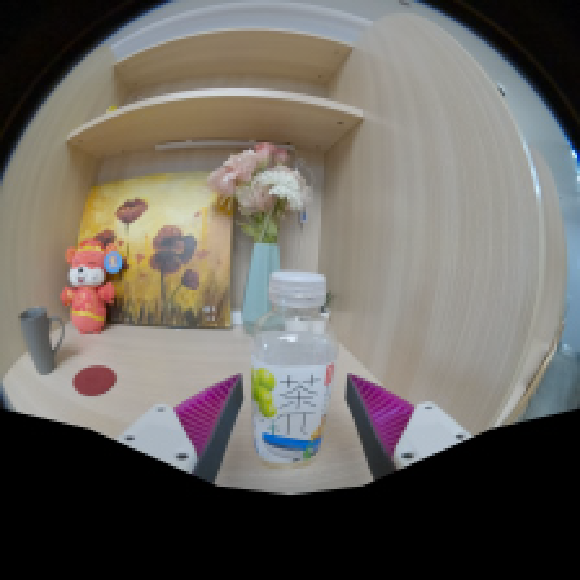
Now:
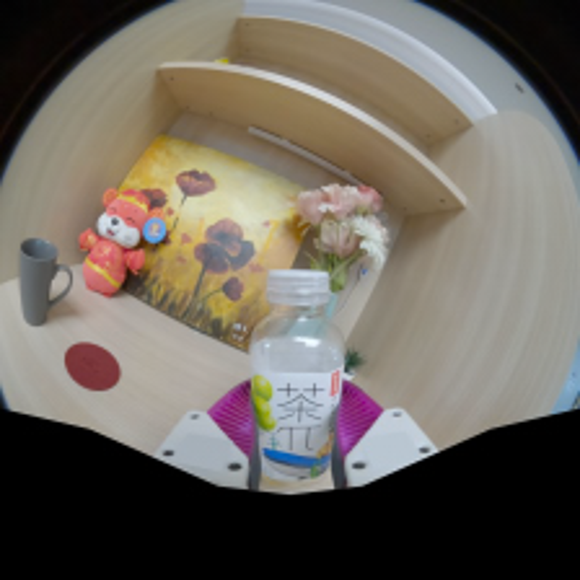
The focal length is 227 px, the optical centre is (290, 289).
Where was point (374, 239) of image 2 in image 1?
[282, 183]
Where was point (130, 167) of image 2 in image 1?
[79, 224]
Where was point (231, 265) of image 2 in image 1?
[182, 261]
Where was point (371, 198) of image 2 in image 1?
[268, 151]
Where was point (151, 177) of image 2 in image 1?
[97, 223]
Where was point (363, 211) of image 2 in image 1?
[266, 165]
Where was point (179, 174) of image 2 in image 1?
[117, 210]
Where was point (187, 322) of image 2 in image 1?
[166, 323]
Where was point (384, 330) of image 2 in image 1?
[338, 259]
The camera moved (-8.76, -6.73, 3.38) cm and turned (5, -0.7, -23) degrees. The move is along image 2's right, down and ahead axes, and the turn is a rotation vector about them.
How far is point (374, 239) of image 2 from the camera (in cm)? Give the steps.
Match in image 1: (282, 183)
Lens distortion: too large to triangulate
Depth ~ 38.6 cm
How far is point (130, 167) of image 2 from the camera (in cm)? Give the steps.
Match in image 1: (79, 224)
Lens distortion: too large to triangulate
Depth ~ 40.7 cm
